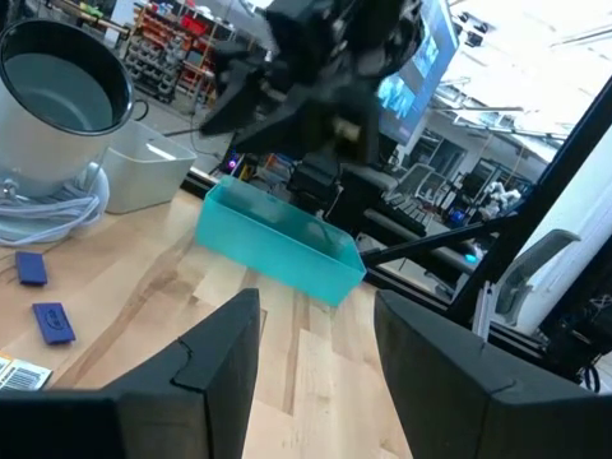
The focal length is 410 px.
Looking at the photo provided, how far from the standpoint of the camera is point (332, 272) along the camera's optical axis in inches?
22.59

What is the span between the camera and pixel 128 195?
0.52 m

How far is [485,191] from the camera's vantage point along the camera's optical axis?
140.06 inches

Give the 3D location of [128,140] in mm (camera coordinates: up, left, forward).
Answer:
(144, 289, 652)

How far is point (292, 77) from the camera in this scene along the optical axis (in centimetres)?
33.0

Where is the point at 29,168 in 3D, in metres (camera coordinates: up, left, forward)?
(0.057, 0.261, 0.372)

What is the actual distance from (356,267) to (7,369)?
0.47 metres

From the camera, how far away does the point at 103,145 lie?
0.39m

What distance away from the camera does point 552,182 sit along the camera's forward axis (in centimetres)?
67.3

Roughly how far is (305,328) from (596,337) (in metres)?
0.65

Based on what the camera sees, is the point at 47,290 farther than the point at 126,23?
No

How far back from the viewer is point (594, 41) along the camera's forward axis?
147.38 inches

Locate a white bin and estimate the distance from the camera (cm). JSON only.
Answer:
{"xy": [143, 180], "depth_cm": 54.4}

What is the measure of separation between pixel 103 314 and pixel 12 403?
0.32 m

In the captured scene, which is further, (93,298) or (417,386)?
(93,298)

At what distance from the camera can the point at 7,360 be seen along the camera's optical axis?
9.11 inches

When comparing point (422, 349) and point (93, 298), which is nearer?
point (422, 349)

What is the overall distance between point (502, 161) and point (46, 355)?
12.723ft
